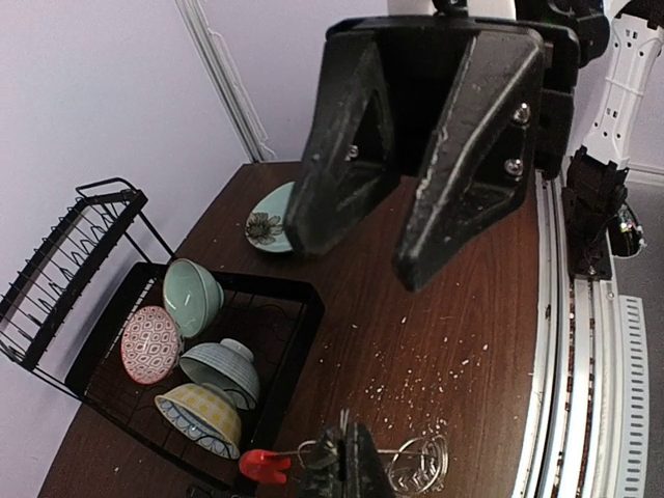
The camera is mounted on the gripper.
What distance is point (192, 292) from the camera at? about 50.3 cm
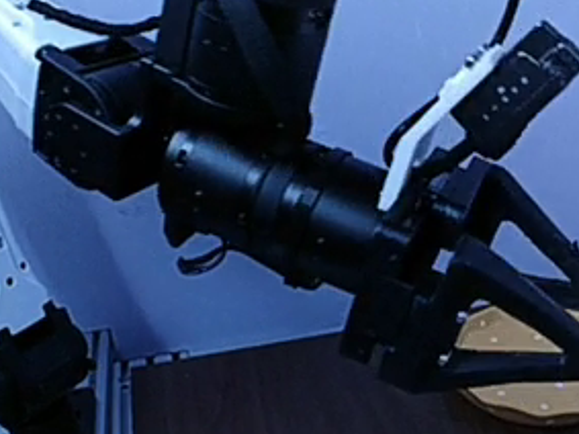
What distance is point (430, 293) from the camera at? about 25.0 cm
